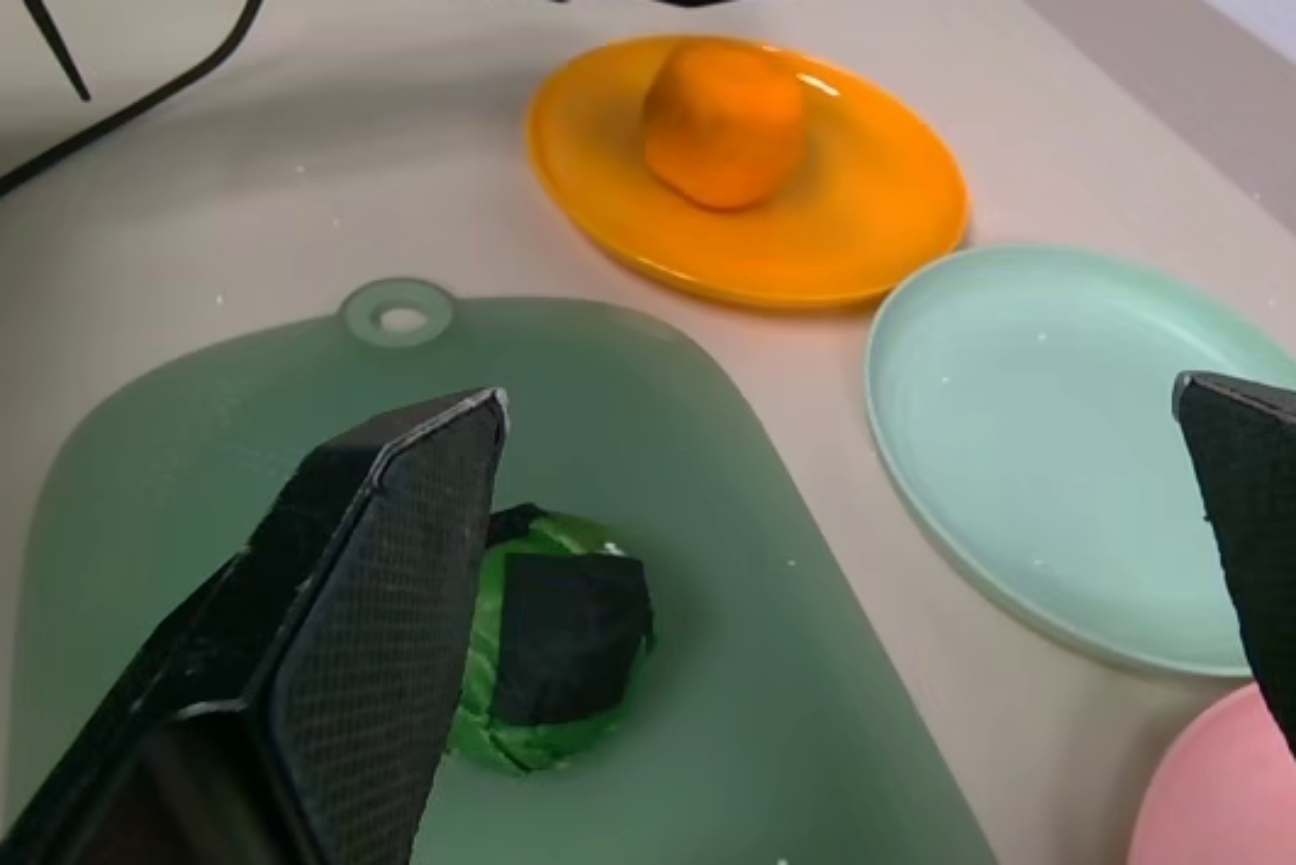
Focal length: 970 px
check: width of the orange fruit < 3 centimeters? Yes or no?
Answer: no
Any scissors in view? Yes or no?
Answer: no
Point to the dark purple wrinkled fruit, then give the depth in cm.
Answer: The camera can't see the dark purple wrinkled fruit from here.
